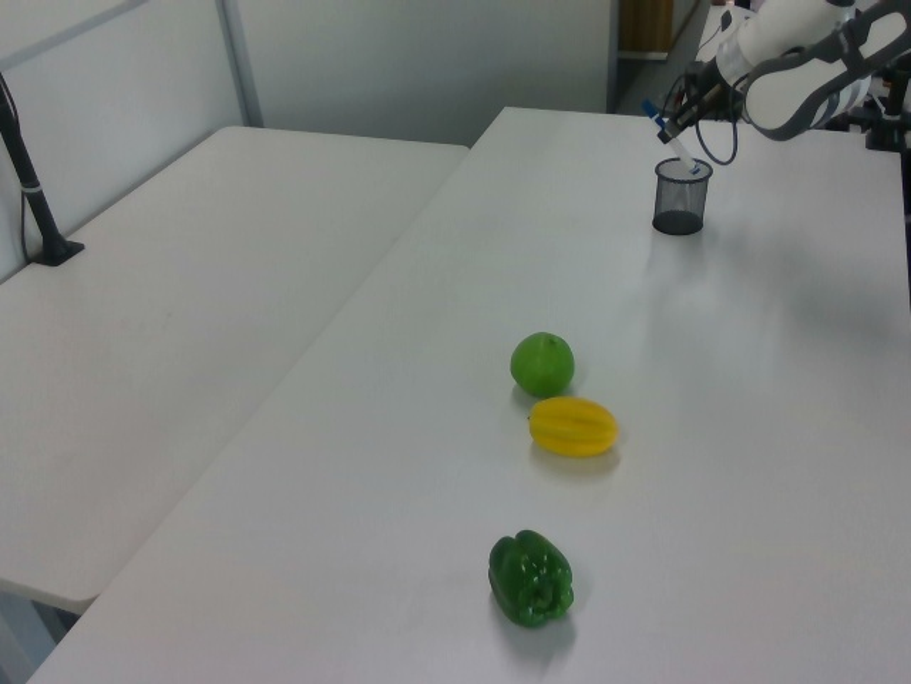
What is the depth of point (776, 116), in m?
1.066
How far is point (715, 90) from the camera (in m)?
1.235
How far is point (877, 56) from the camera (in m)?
0.966
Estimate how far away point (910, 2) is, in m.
0.925
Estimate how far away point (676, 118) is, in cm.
127.9
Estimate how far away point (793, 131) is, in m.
1.074
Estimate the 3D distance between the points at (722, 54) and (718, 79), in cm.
3.4
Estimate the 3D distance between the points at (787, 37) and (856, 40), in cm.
14.5
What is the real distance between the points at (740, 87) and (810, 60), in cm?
18.5
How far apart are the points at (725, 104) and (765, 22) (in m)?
0.145
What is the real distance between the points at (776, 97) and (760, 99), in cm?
2.1
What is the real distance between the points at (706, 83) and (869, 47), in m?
0.296
